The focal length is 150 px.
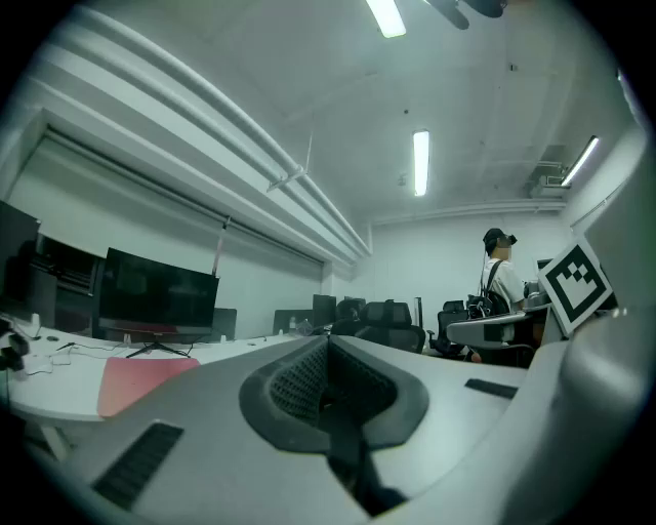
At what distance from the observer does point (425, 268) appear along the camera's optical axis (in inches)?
114.99

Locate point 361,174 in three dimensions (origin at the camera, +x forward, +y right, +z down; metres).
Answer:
(2.464, 0.580, -1.472)

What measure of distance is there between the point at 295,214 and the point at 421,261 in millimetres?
2705

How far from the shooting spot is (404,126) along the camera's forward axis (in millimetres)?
1575

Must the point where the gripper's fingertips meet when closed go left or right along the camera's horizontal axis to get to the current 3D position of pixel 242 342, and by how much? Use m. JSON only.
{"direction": "left", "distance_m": 0.662}

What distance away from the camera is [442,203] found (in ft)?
9.55

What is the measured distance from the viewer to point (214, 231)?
1.24 meters

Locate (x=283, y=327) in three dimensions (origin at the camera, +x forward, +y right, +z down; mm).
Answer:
(1483, -450, 689)

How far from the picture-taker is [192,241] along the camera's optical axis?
1049mm

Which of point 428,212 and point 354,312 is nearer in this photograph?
point 354,312

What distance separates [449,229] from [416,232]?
2.438ft

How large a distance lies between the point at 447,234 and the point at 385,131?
2.46 metres

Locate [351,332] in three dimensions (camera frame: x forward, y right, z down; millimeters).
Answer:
(1049, 167, 521)

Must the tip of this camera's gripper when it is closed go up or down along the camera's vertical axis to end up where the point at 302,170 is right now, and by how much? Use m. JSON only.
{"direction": "up", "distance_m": 0.744}

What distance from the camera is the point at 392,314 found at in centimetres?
97.7

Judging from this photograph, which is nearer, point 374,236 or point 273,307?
point 273,307

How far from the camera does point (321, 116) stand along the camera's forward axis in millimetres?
1535

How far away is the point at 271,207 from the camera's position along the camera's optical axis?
1.54 m

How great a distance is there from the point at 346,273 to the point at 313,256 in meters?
1.10

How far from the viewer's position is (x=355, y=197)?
9.916ft

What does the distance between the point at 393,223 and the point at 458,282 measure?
191.5cm

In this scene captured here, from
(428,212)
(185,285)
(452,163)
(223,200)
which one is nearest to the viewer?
(185,285)

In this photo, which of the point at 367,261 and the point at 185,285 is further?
the point at 367,261

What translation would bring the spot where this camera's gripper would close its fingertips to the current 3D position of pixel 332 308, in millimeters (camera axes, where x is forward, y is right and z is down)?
(1676, 50, 513)

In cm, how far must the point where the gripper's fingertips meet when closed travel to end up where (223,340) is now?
124.1

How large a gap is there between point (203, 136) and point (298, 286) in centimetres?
202.3

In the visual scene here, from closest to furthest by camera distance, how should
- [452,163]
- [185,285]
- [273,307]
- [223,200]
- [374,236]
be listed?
[185,285] → [223,200] → [273,307] → [452,163] → [374,236]
